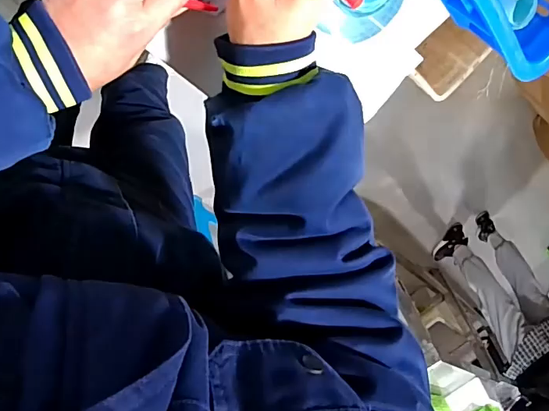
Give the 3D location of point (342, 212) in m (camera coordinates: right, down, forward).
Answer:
(0.047, 0.005, 0.330)

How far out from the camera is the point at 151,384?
6.57 inches

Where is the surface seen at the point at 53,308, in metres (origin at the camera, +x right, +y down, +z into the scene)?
(-0.093, 0.047, 0.189)

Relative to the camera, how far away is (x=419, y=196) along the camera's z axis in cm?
196.7

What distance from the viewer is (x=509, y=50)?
13.07 inches

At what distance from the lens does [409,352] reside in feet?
1.076

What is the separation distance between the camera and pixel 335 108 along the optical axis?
30.4cm

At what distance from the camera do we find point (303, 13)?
27.4cm

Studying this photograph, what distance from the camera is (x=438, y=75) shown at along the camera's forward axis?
955mm

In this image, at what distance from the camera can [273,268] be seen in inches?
13.19

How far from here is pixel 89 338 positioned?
0.184 meters

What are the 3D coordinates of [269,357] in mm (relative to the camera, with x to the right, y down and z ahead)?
(-1, 80, 246)
